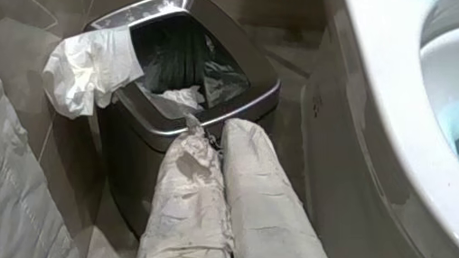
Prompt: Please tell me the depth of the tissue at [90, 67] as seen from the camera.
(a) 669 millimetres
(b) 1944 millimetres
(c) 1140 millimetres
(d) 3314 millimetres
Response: a

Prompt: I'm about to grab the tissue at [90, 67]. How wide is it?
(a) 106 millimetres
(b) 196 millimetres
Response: a

